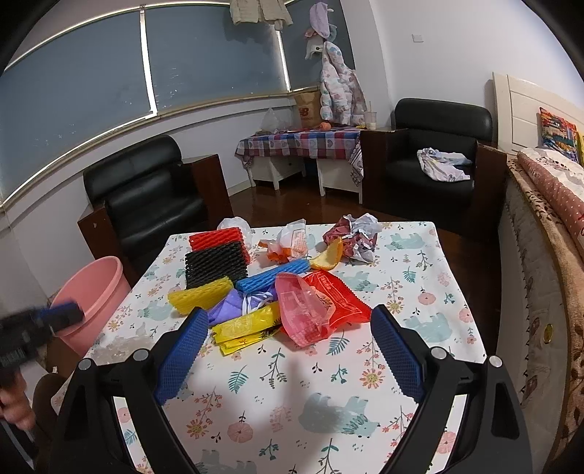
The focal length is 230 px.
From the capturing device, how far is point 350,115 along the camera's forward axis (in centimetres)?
162.5

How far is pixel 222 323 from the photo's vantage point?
0.725 ft

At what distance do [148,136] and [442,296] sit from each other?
2.00 m

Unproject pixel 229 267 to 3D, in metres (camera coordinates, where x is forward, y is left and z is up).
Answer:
(0.311, 0.087, -0.029)

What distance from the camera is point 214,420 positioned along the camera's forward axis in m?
0.15

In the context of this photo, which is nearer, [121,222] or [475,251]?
[475,251]

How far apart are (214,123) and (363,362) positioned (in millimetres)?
2199

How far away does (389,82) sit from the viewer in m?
1.38

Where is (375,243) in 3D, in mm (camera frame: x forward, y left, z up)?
(317, -125, 6)

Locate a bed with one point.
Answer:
(548, 255)

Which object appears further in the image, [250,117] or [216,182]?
[250,117]

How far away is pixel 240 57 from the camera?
1.65 metres

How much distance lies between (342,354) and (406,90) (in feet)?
6.70

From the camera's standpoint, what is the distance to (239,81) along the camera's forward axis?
1.78 meters

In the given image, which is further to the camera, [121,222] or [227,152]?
[227,152]

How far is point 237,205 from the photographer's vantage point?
6.362 feet

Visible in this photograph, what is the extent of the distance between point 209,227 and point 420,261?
1.26m

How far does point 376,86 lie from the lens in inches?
56.63

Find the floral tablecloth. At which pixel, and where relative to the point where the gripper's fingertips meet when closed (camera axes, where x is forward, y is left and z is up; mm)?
(386,389), offset (27, -84, -89)
